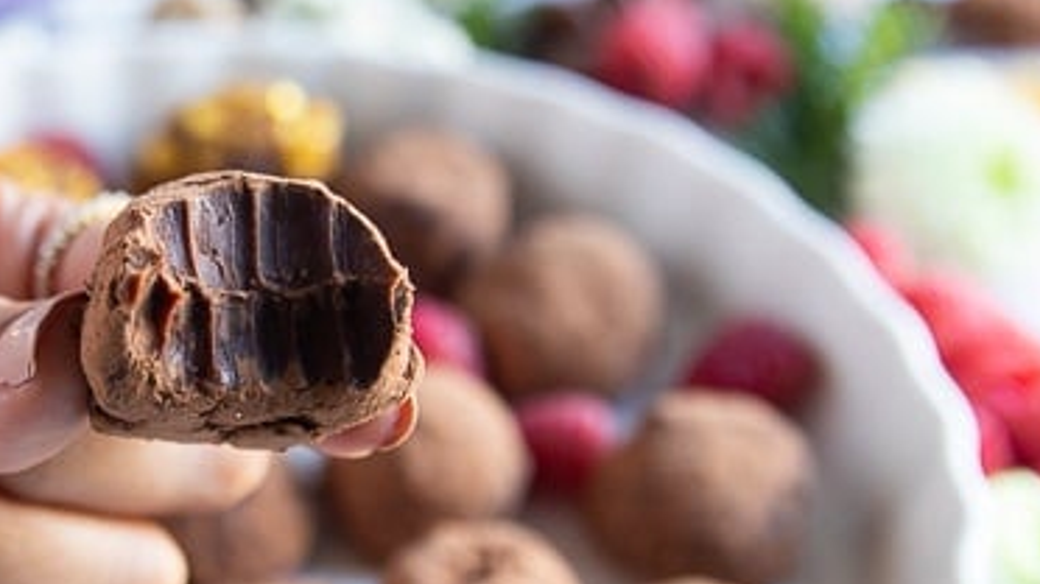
* **the spot at (493, 336) depth:** 691 mm
* **real distance the spot at (493, 336) to the spot at (971, 333):** 88 mm
* **the bitten chocolate truffle at (244, 314) depth value:** 449 mm
* **depth at the spot at (169, 409):** 451 mm
